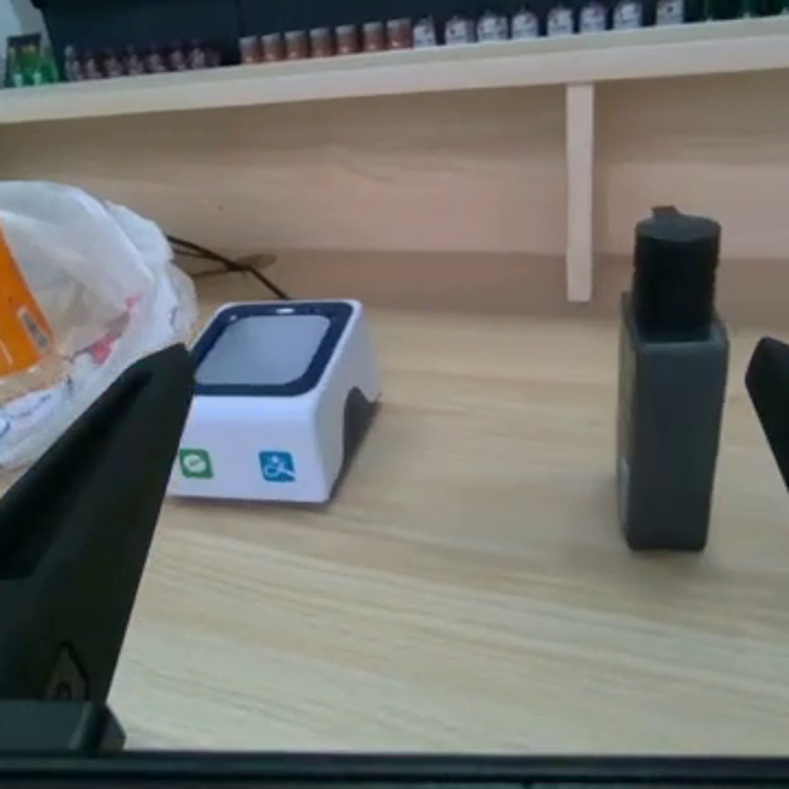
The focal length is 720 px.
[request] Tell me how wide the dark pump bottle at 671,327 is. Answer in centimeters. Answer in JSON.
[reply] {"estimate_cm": 3.8}
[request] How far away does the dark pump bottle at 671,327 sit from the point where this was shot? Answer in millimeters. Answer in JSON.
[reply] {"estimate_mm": 273}
